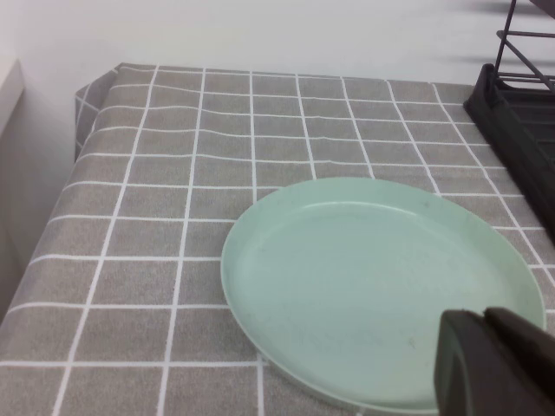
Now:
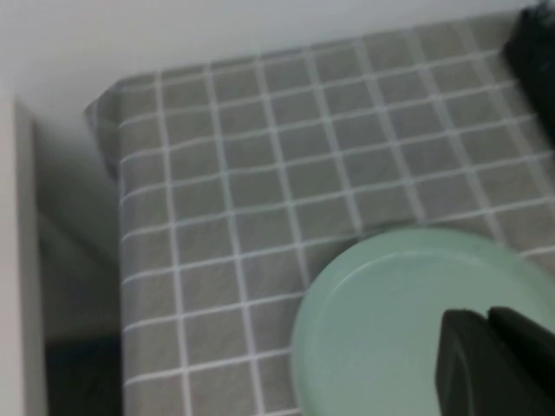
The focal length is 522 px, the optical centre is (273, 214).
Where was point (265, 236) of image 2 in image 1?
[223, 177]
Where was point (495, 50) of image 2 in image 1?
[456, 104]
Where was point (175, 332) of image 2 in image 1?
[104, 228]
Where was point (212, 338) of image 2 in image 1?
[142, 238]
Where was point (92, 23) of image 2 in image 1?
out of view
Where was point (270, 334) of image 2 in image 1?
[206, 244]
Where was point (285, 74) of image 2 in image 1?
[273, 84]
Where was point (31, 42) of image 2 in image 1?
out of view
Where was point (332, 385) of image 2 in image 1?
[259, 292]
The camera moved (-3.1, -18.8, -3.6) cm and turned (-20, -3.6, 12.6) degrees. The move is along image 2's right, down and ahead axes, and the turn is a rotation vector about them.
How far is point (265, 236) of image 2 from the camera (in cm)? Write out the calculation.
In image 1: (223, 177)
Lens distortion: small
Without the rotation = (223, 177) rotated by (20, 3.6, -12.6) degrees = (224, -7)
Parallax in y = -7 - 236 = -243 px
Pixels from centre = -7 - 214 = -221 px
Depth = (focal length * move down - pixels from centre * move ahead) / parallax = (522 * (-18.8) - (-221) * (-3.6)) / (-243) = (-9813.6 - 795.6) / (-243) = -10609.2 / (-243) = 43.7 cm
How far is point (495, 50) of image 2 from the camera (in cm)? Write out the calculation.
In image 1: (456, 104)
Lens distortion: small
Without the rotation = (456, 104) rotated by (20, 3.6, -12.6) degrees = (472, -168)
Parallax in y = -168 - 50 = -218 px
Pixels from centre = -168 - 214 = -382 px
Depth = (focal length * move down - pixels from centre * move ahead) / parallax = (522 * (-18.8) - (-382) * (-3.6)) / (-218) = (-9813.6 - 1375.2) / (-218) = -11188.8 / (-218) = 51.3 cm
